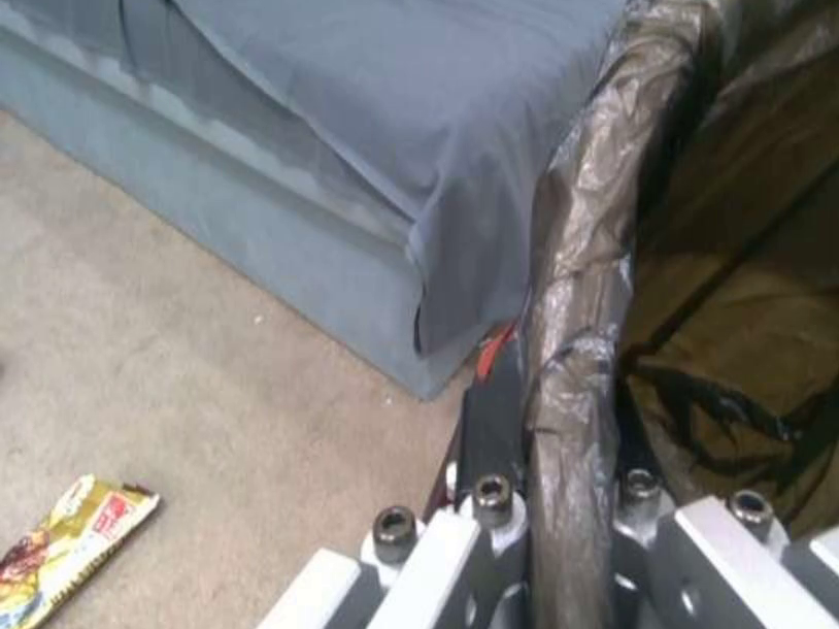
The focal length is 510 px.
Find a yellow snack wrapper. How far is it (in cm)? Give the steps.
Pixel: (61, 557)
Edge pixels: (32, 531), (84, 583)
Span in pixels = √((84 - 32)² + (583 - 531)²) = 74 px
Real span ≈ 7.3 cm
Depth = focal length · real span / span in pixels = 510 · 7.3 / 74 = 50.3 cm
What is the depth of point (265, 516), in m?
0.559
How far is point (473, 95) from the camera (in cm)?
50.6
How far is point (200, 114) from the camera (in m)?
0.631
